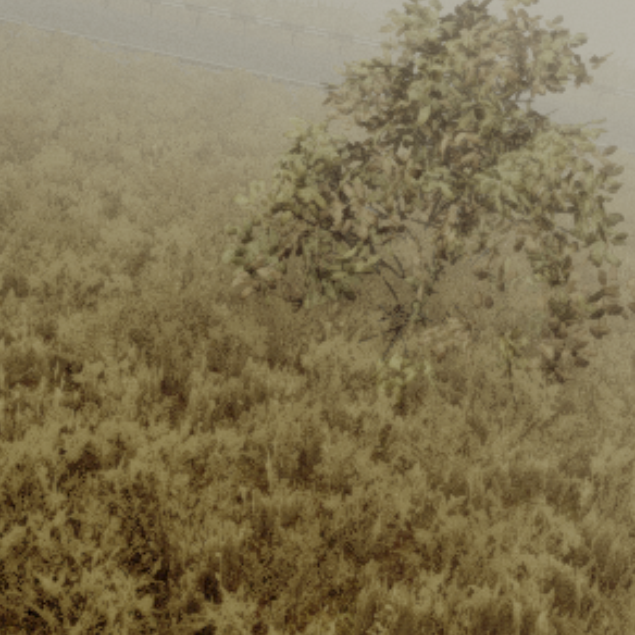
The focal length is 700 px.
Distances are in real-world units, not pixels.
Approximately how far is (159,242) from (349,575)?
5.04 meters

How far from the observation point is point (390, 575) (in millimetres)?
5077

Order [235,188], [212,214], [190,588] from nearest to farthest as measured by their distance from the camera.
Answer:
1. [190,588]
2. [212,214]
3. [235,188]

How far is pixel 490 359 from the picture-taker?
647 cm

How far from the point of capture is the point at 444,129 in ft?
19.9

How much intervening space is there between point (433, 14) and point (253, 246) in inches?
115

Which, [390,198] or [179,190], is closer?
[390,198]

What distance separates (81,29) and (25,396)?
61.0 ft

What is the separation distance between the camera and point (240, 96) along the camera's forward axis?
663 inches

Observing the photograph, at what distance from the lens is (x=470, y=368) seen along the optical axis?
6.44 metres

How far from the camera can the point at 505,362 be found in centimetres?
603

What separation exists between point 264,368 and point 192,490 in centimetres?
137

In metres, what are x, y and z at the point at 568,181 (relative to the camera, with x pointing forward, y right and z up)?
(5.68, 2.16, 1.17)

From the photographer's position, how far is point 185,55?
19969 millimetres

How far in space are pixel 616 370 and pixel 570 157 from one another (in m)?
2.75

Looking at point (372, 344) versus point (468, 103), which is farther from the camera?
point (372, 344)

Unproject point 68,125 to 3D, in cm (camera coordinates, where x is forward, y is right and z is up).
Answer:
(1236, -436, 346)

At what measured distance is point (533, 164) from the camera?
5.72 meters

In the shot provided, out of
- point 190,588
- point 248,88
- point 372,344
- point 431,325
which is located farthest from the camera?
point 248,88

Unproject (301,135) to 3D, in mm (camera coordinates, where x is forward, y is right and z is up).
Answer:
(6542, -154, 1765)

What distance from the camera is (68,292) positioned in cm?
710

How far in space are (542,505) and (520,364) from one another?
3.81 feet

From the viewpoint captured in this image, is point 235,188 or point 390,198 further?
point 235,188
